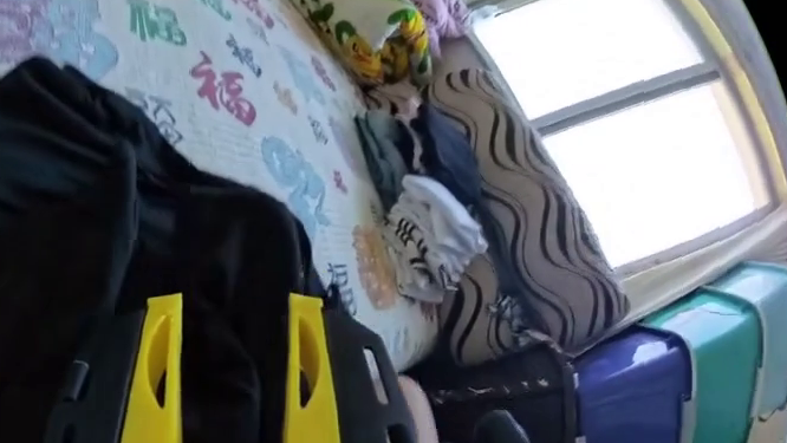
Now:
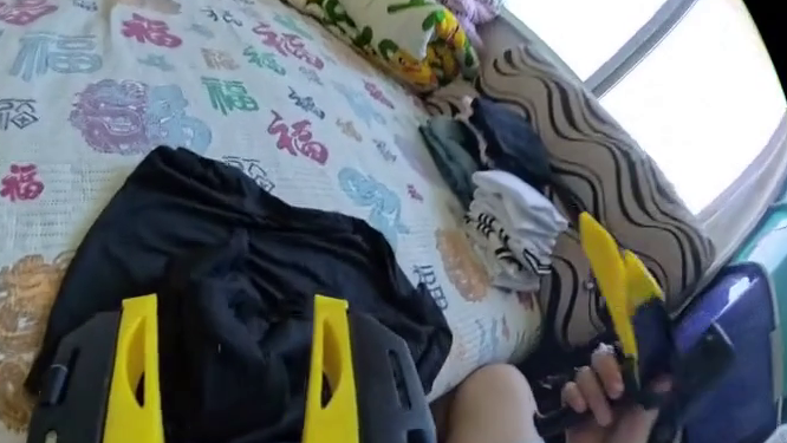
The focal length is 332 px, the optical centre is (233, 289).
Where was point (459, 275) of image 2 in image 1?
[370, 279]
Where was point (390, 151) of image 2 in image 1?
[323, 133]
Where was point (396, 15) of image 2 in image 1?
[364, 1]
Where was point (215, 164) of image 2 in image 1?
[109, 96]
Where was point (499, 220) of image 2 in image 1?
[420, 230]
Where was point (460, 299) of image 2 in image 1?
[368, 305]
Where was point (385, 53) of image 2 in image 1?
[340, 35]
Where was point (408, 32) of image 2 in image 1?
[371, 21]
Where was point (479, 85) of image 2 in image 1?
[426, 93]
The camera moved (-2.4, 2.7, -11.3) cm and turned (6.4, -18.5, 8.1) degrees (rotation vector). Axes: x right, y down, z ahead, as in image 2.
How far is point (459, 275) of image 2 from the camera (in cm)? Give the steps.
In image 1: (370, 279)
Lens distortion: too large to triangulate
Estimated depth: about 66.3 cm
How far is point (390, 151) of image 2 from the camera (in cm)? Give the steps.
In image 1: (323, 133)
Lens distortion: too large to triangulate
Estimated depth: about 78.6 cm
